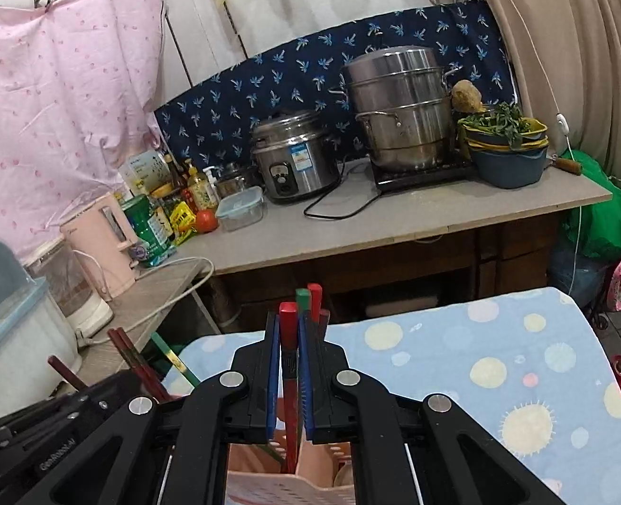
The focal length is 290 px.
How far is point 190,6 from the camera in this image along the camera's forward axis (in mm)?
873

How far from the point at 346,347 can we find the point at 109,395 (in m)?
0.33

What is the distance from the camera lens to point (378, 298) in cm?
105.2

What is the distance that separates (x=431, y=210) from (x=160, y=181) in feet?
3.36

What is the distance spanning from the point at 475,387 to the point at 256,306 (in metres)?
0.70

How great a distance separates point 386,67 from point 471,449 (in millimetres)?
743

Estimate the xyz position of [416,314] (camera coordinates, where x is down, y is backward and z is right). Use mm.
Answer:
(92, -414, 159)

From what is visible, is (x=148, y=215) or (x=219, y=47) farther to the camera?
(x=219, y=47)

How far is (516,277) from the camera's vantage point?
0.70m

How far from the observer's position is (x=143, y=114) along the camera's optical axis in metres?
0.96

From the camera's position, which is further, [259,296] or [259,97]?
[259,97]

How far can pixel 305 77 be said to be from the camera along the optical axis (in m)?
0.93

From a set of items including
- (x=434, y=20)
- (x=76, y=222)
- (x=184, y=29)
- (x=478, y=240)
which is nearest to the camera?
(x=76, y=222)

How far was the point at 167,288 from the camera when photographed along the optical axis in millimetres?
599

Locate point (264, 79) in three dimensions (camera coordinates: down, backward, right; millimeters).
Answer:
(-643, -953, -162)

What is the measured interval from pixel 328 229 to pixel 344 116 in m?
0.57

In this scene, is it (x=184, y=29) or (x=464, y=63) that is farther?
(x=184, y=29)

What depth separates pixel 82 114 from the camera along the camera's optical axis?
71.8 centimetres

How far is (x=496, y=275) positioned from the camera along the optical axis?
72.2cm

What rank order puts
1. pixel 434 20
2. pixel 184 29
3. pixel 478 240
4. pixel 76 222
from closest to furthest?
pixel 76 222, pixel 478 240, pixel 434 20, pixel 184 29

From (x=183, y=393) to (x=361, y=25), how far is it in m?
1.17

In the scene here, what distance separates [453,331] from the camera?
0.36m

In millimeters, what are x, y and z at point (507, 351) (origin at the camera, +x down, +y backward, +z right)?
(124, -294, 250)
